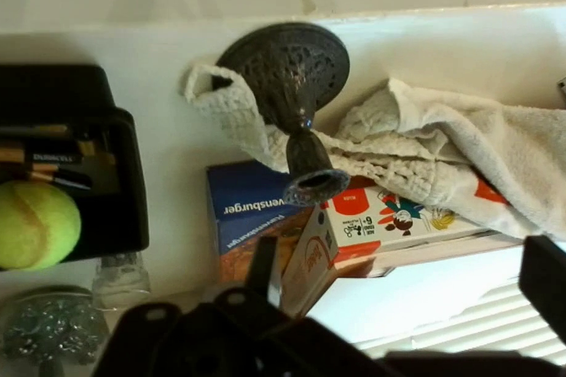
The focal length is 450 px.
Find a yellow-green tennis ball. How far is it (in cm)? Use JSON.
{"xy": [24, 225], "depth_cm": 28.2}
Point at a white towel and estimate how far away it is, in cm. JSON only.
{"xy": [537, 147], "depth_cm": 37.2}
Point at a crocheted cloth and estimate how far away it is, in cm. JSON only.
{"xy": [402, 169], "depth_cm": 33.9}
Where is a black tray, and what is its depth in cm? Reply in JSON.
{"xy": [134, 183], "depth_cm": 27.4}
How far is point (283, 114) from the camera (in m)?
0.281
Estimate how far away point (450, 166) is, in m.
0.346
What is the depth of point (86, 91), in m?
0.235
